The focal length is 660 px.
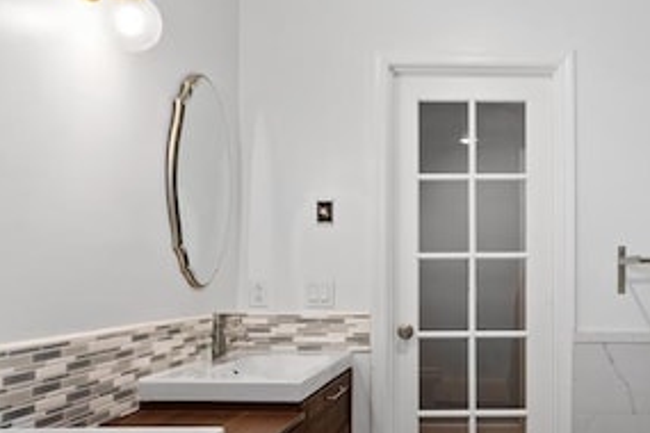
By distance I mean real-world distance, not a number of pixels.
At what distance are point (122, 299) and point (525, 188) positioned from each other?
5.49 ft

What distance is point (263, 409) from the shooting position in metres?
2.05

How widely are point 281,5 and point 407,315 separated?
143 centimetres

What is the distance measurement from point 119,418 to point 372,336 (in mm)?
1114

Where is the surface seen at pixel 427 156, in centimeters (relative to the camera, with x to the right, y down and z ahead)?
(47, -26, 294)

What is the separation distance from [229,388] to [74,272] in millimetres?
534

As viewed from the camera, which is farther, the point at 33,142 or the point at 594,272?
the point at 594,272

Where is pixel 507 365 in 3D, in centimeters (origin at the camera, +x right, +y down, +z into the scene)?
(81, 66, 279)

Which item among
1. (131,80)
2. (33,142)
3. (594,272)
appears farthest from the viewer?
(594,272)

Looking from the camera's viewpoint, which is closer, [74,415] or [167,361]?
[74,415]

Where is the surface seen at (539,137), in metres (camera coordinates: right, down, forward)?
(0.95, -0.35, 2.82)

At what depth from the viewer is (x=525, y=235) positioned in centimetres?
281

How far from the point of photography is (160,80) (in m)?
2.39

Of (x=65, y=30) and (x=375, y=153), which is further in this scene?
(x=375, y=153)

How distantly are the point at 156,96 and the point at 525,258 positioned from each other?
1.56m

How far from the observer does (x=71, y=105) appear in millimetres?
1915

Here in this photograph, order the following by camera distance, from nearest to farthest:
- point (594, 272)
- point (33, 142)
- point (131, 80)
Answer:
point (33, 142)
point (131, 80)
point (594, 272)

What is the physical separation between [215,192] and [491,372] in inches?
53.6

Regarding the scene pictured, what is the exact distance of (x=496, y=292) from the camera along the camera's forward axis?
2826 mm

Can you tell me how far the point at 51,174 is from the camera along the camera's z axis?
71.4 inches

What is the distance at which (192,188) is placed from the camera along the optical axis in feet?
8.37

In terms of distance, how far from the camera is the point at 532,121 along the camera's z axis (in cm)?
284

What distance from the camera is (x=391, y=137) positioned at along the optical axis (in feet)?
9.52
